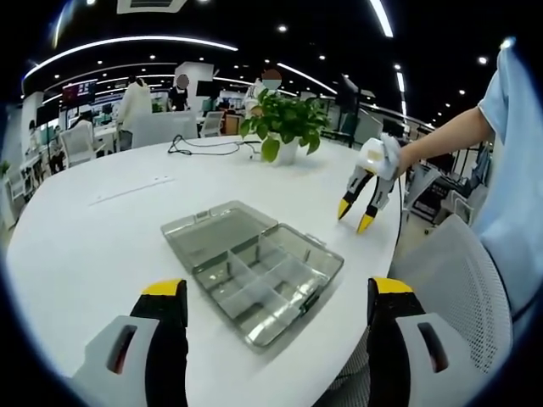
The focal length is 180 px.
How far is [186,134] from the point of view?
1.043 metres

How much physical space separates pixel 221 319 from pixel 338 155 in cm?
120.6

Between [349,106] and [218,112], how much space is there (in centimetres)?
200.8

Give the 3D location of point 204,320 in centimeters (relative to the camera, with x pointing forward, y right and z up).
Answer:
(16.2, -8.2, -13.6)

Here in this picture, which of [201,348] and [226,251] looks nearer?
[201,348]

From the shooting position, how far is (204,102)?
313.3cm

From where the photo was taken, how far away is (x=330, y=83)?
4388mm

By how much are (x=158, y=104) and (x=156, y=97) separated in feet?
9.504

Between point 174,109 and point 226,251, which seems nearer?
point 226,251

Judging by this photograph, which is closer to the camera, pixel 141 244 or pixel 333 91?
pixel 141 244

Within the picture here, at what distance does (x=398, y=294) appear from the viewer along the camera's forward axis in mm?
75

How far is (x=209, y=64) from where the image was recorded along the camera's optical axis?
404.6 cm

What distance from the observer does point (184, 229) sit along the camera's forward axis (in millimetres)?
261

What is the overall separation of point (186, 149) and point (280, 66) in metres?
5.056

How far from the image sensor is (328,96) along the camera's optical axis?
4676 mm

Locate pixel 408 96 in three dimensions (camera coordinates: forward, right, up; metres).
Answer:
(3.275, 3.699, 2.979)

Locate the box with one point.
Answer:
(263, 279)

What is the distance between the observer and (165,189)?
41.4cm
